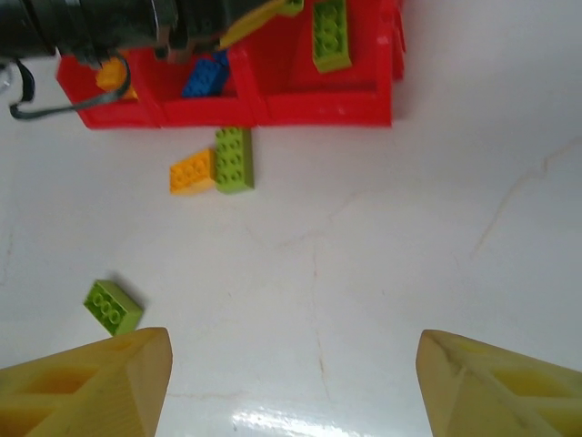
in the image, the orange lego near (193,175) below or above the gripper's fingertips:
above
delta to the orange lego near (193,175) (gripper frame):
4 inches left / 2 inches down / 11 inches forward
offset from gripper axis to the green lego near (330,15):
1 inch right / 4 inches up
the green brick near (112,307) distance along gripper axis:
9 inches
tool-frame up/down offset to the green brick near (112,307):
7 inches down
